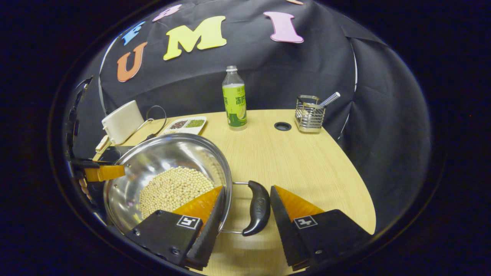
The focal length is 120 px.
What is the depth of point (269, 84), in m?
0.52
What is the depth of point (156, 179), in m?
0.19
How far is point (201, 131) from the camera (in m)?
0.39
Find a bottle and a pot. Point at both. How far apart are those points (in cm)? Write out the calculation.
Bottle: at (232, 85), depth ≈ 29.1 cm
Pot: at (176, 150), depth ≈ 22.0 cm
Gap in the image plane ≈ 21.3 cm
Depth gap = 29.1 - 22.0 = 7.1 cm
Straight-line distance = sqrt(gap in the image plane^2 + depth gap^2) = sqrt(21.3^2 + 7.1^2) = 22.5 cm
